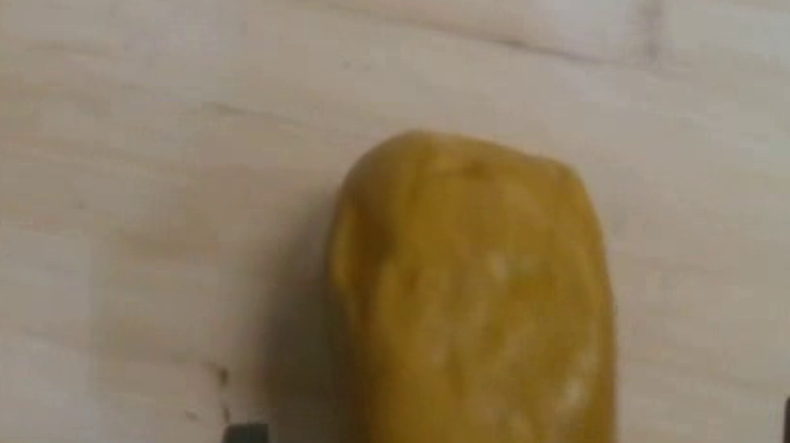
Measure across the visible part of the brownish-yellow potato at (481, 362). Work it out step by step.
Real size ≈ 4.9 cm
Edges: (345, 374), (615, 352)
Size in pixels = √((615 − 345)² + (374 − 352)²) = 271 px
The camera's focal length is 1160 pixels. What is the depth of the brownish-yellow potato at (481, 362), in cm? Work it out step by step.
Distance from the camera = focal length × real size / size in pixels = 1160 × 4.9 / 271 = 21.0 cm
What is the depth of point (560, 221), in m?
0.219
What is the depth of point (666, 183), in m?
0.271
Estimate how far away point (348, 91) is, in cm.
27.6
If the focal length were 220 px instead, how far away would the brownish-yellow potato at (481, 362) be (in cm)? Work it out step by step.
Distance from the camera = focal length × real size / size in pixels = 220 × 4.9 / 271 = 4.0 cm
